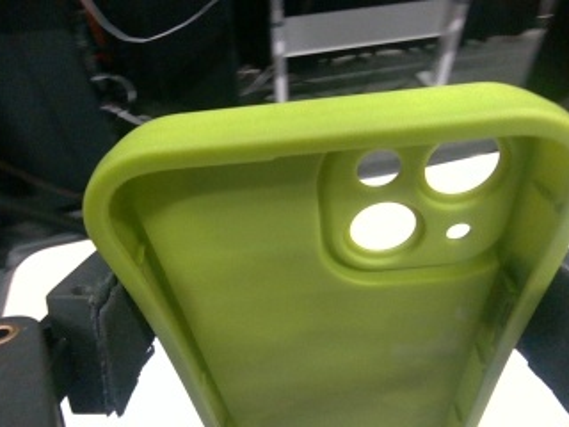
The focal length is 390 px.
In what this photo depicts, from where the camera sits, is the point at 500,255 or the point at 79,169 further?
the point at 79,169

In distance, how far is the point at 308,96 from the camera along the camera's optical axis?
178.3 centimetres

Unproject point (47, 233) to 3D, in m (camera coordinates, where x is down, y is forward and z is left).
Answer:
(0.060, 1.138, 0.695)

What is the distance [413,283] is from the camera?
0.081 meters

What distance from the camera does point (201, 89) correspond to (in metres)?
1.325

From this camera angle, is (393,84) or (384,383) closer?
(384,383)

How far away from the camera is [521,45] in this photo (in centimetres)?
206.8

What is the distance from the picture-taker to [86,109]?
42.19 inches

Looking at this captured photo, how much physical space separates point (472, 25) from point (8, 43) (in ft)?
7.008

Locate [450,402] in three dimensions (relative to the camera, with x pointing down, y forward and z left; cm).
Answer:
(5.8, 11.6, -5.1)

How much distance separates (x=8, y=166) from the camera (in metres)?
1.048

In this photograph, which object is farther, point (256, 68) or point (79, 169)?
point (256, 68)

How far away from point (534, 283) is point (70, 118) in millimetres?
1207

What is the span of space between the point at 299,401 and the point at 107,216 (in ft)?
0.274

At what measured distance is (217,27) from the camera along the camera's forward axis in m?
1.158

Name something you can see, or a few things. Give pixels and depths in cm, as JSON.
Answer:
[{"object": "lime-green phone case", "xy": [342, 267], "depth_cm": 8.1}]

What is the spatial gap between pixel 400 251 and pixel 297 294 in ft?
0.078

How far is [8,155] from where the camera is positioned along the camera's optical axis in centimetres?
103.9
